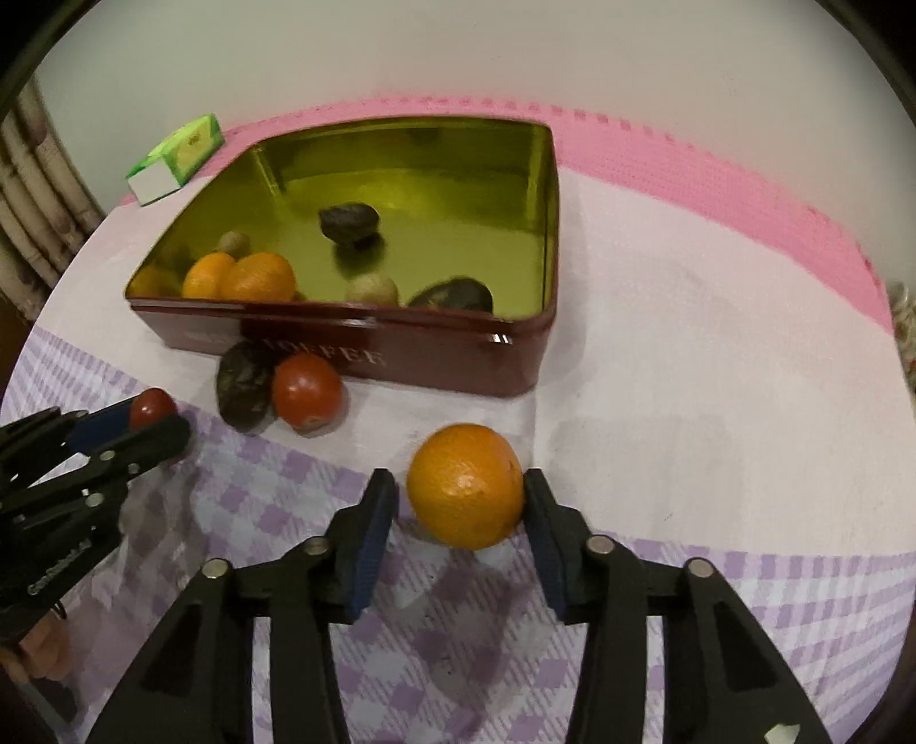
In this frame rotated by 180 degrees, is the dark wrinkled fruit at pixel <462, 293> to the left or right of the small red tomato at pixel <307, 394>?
left
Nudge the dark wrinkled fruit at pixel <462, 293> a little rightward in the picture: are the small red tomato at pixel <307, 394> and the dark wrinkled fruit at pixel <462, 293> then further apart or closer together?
further apart
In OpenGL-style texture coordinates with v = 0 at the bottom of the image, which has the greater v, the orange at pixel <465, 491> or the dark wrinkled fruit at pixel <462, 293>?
the dark wrinkled fruit
